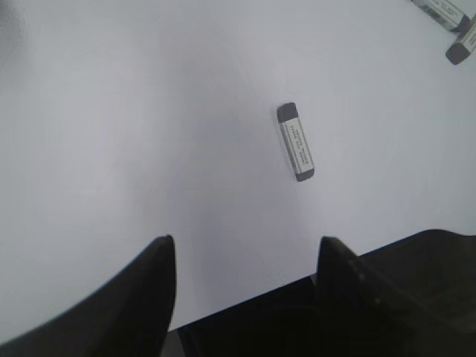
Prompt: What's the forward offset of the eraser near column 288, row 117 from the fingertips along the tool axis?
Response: 0.184 metres

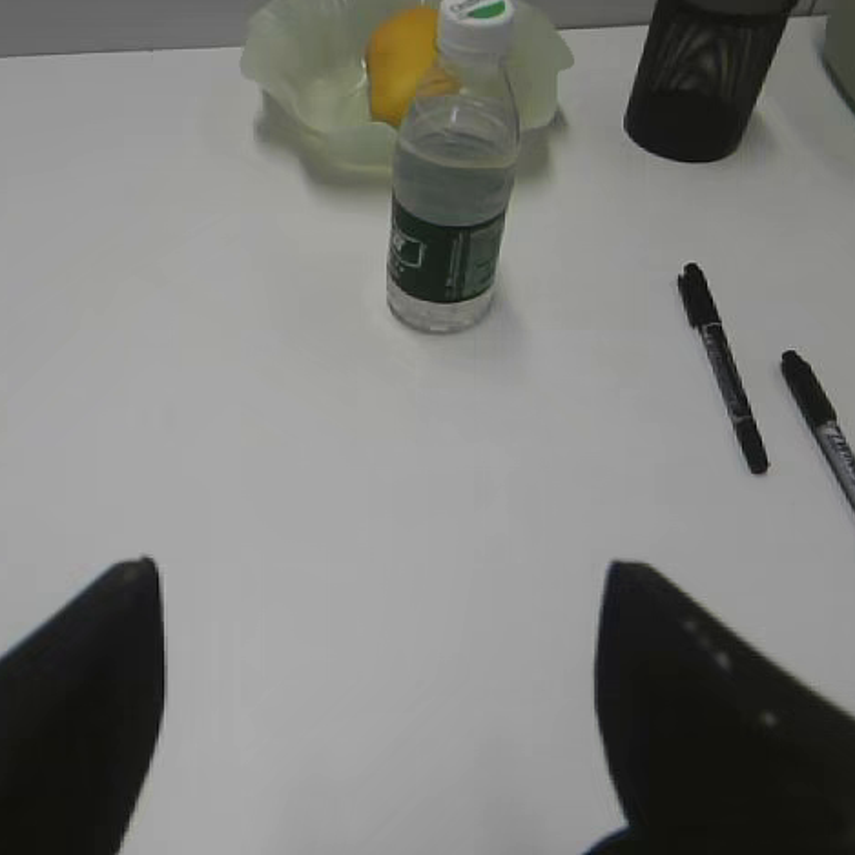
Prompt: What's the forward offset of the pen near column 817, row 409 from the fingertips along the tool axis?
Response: 0.320 metres

